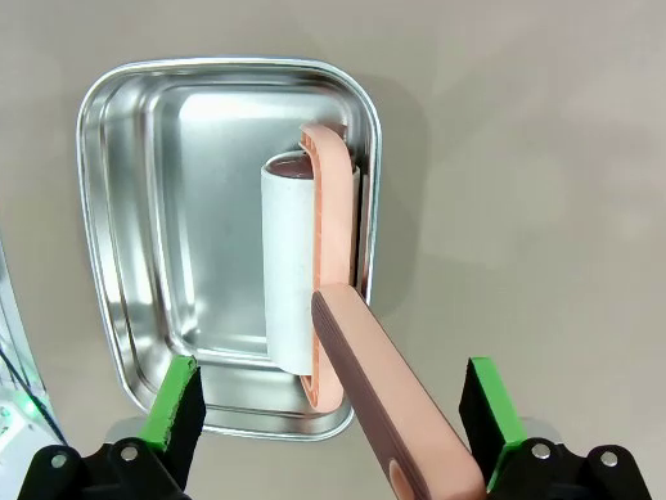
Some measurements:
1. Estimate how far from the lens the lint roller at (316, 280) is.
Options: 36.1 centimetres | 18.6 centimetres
18.6 centimetres
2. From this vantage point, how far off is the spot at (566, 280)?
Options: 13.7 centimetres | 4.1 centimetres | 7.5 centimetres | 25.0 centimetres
25.0 centimetres
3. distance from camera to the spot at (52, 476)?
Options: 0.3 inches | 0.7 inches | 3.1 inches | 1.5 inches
3.1 inches
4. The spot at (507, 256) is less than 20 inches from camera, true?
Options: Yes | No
Yes
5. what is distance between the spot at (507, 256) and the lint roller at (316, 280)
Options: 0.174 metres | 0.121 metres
0.121 metres
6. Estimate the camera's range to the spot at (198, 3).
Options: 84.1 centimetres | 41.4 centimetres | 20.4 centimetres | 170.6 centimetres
20.4 centimetres
